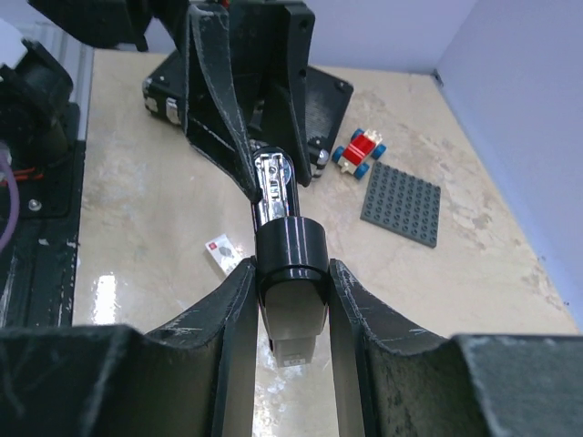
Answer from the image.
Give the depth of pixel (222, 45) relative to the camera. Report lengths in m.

0.221m

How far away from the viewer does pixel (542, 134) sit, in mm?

629mm

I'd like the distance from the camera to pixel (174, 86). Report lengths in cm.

53.0cm

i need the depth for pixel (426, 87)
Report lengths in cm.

80.7cm

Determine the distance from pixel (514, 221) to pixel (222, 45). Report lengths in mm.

621mm

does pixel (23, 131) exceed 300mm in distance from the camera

yep

